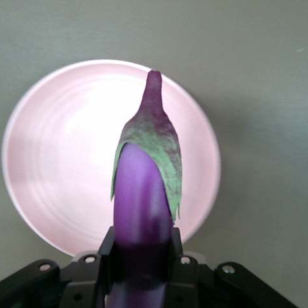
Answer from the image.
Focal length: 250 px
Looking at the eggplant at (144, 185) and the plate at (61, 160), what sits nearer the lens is the eggplant.
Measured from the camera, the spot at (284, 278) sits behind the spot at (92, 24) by 5.8 cm.
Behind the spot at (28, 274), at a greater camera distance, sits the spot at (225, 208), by 16.1 cm.
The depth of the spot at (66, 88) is 22.7 cm.
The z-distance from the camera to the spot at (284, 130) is 24.5 cm.
